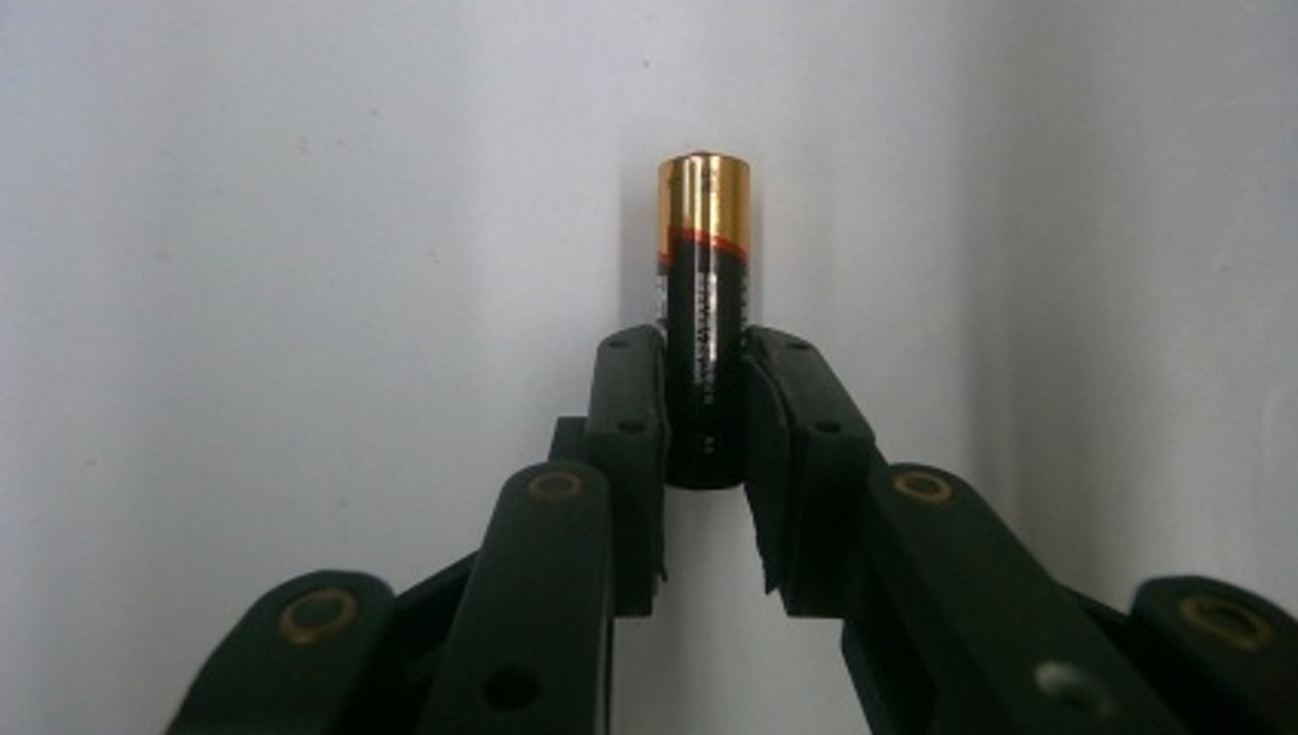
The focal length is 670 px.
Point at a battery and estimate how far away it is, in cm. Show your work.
Location: (699, 176)
Opposite edges: (704, 154), (704, 488)
Size in the image = 488 - 154 = 334 px
Actual size ≈ 4.4 cm
Distance from the camera = focal length · actual size / size in the image = 670 · 4.4 / 334 = 8.8 cm
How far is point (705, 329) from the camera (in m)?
0.089
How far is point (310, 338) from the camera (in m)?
0.114
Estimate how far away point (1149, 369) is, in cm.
11.8
